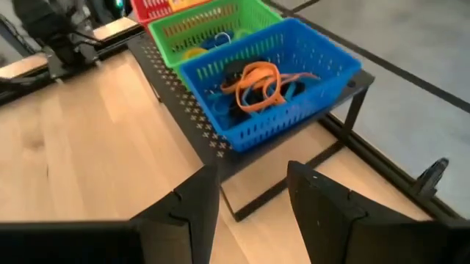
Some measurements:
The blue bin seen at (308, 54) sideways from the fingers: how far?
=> Right by 0.077 meters.
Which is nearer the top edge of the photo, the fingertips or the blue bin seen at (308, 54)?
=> The blue bin seen at (308, 54).
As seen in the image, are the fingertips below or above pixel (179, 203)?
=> Above.
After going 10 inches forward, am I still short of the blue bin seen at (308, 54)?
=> No.
